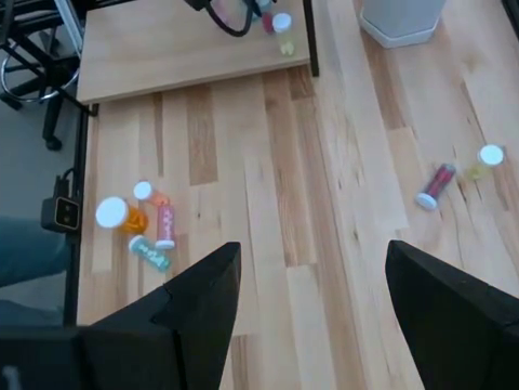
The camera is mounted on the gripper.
Q1. Please report the left/right offset of the pale yellowish bottle at (x=490, y=155) from the gripper.
(a) left 24 cm (b) right 24 cm
A1. b

Q2. How far in front of the end effector tip, along its axis, is the pale yellowish bottle at (x=490, y=155)?
(a) 16 cm (b) 32 cm
A2. b

Q3. Tell me the gap between the fingertips and the cap at (x=112, y=207).
(a) 44 cm (b) 27 cm
A3. a

